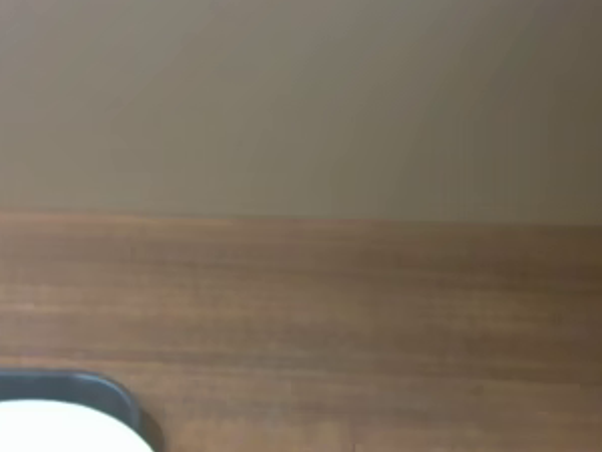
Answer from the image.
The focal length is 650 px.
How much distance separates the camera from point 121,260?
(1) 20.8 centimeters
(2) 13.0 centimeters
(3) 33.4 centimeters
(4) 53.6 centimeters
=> (4) 53.6 centimeters
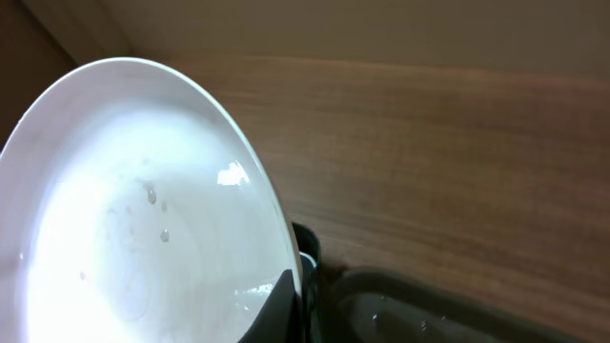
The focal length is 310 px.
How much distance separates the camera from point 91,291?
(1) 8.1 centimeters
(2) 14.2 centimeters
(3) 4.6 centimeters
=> (2) 14.2 centimeters
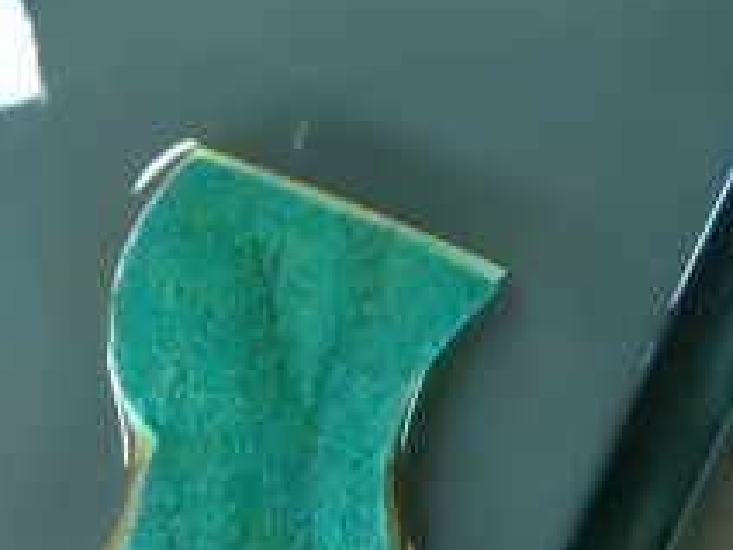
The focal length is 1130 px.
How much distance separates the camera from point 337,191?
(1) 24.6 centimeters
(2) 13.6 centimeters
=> (1) 24.6 centimeters
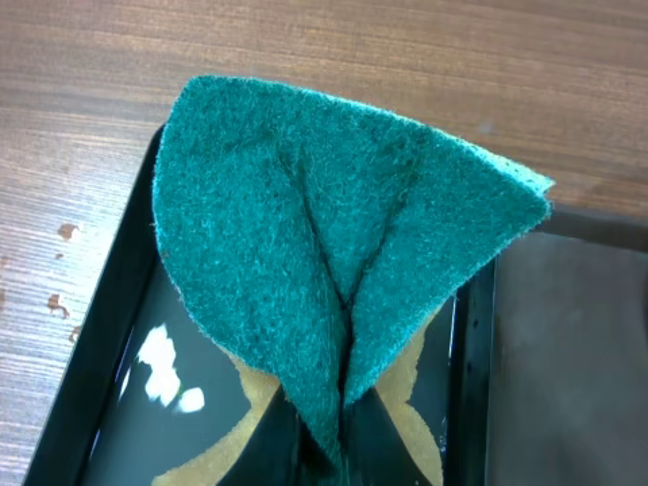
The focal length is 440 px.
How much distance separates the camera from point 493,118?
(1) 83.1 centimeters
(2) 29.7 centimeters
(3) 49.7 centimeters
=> (2) 29.7 centimeters
